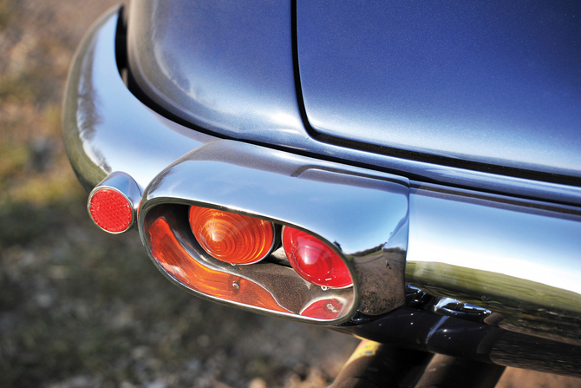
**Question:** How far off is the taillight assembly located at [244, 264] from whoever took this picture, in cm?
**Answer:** Around 52.1 centimetres

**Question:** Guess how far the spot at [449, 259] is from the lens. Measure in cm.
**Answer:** Around 47.7 centimetres

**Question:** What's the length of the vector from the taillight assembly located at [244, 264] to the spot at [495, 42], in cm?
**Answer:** Around 29.0 centimetres

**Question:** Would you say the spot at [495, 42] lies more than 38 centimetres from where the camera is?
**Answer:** Yes

